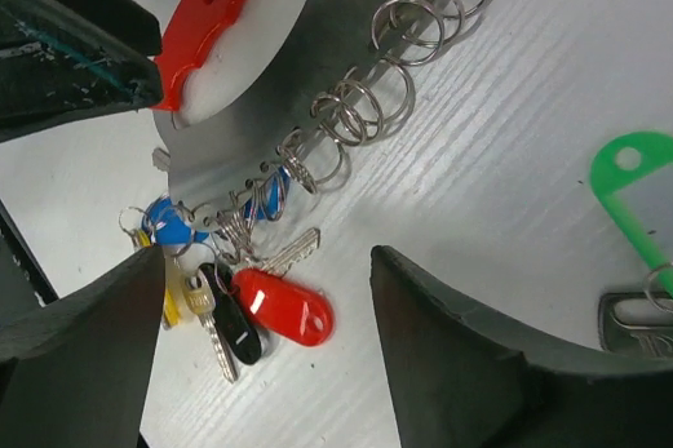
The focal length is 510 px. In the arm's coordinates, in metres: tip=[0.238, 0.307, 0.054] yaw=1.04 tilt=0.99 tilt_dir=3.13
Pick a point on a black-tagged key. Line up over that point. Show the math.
Black-tagged key: pixel (235, 325)
Where the gripper would land: (338, 236)
Offset right in the picture ≈ -0.046 m
Offset up in the picture ≈ -0.042 m
Picture right, in the arm's axes = (cos(yaw), sin(yaw)) = (cos(1.04), sin(1.04)) = (0.506, 0.862)
Picture up, in the arm's axes = (-sin(yaw), cos(yaw)) = (-0.862, 0.506)
Move = offset right × picture right + offset up × picture up = -0.046 × (0.506, 0.862) + (-0.042) × (-0.862, 0.506) = (0.013, -0.061) m
New position = tip + move = (0.238, 0.307) + (0.013, -0.061) = (0.251, 0.246) m
Distance to move = √(0.013² + (-0.061)²) = 0.062 m
Lined up to begin with (within 0.02 m)? 0.062 ≥ 0.02, so no
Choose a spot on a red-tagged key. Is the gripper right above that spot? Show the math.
Red-tagged key: pixel (283, 306)
Where the gripper would land: (338, 236)
Offset right in the picture ≈ -0.022 m
Offset up in the picture ≈ -0.029 m
Picture right, in the arm's axes = (cos(yaw), sin(yaw)) = (cos(1.04), sin(1.04)) = (0.506, 0.862)
Picture up, in the arm's axes = (-sin(yaw), cos(yaw)) = (-0.862, 0.506)
Move = offset right × picture right + offset up × picture up = -0.022 × (0.506, 0.862) + (-0.029) × (-0.862, 0.506) = (0.014, -0.034) m
New position = tip + move = (0.238, 0.307) + (0.014, -0.034) = (0.252, 0.273) m
Distance to move = √(0.014² + (-0.034)²) = 0.037 m
Lined up (within 0.02 m)? 0.037 ≥ 0.02, so no
